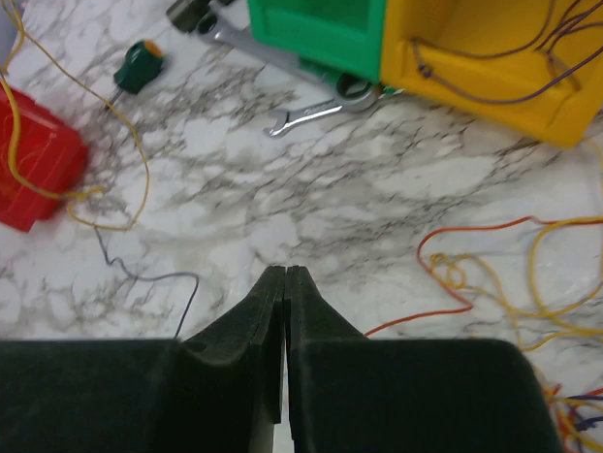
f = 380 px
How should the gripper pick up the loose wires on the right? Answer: Grip one loose strand gently and lift it slowly so the tangle doesn't tighten.
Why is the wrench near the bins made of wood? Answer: It isn't; it looks like metal.
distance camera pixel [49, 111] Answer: 0.499 m
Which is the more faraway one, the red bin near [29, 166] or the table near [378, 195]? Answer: The red bin
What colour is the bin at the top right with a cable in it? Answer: That bin is yellow.
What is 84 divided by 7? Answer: It is 12.
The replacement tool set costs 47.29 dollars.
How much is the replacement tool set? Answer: The replacement tool set costs 47.29 dollars.
